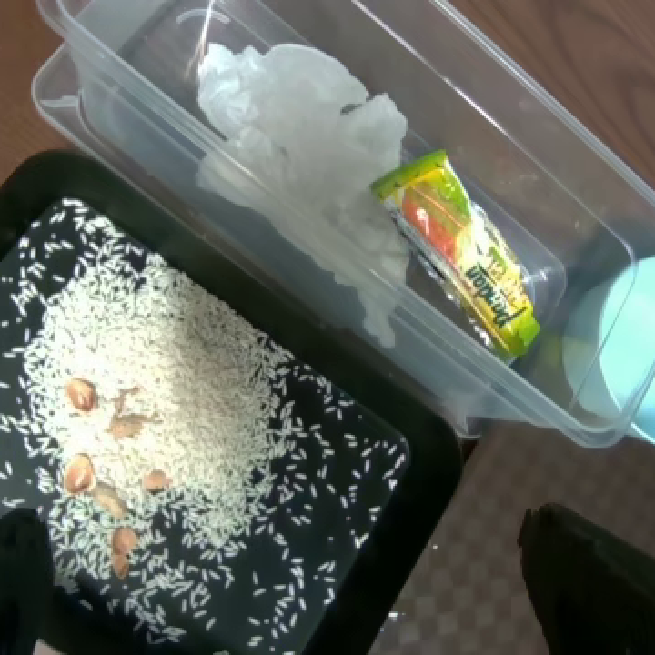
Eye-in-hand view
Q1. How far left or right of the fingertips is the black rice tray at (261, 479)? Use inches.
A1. left by 0.4in

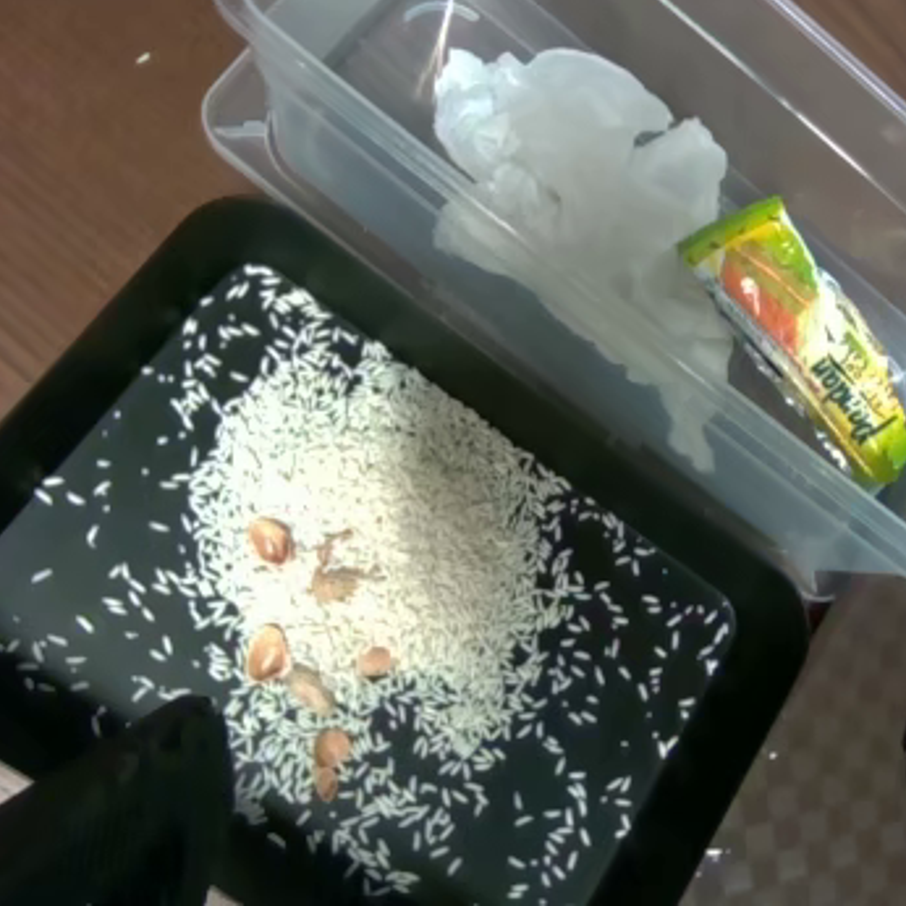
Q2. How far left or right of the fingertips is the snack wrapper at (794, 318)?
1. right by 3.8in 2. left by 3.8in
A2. 1. right by 3.8in

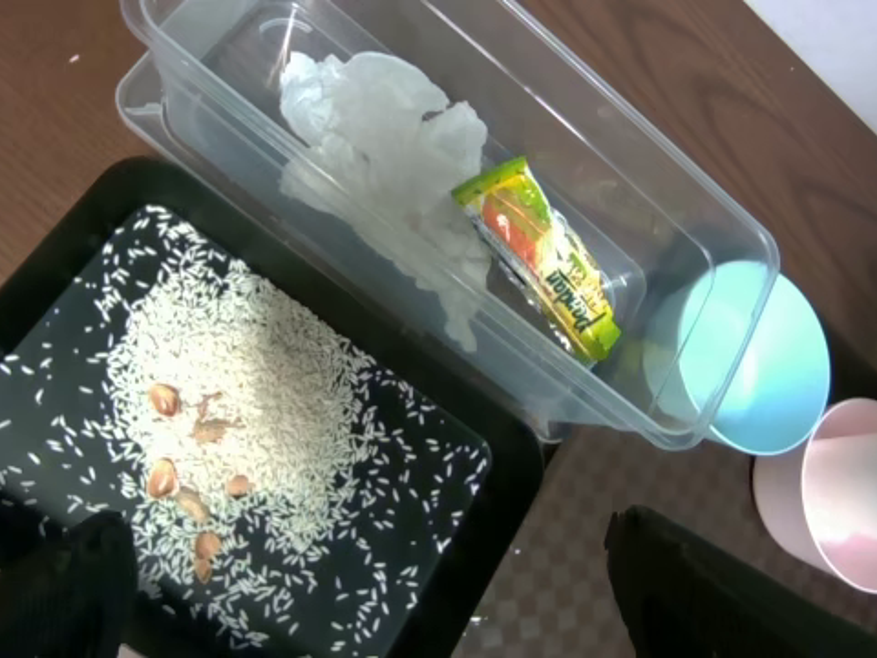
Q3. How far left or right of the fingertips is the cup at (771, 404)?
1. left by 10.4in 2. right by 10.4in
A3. 2. right by 10.4in

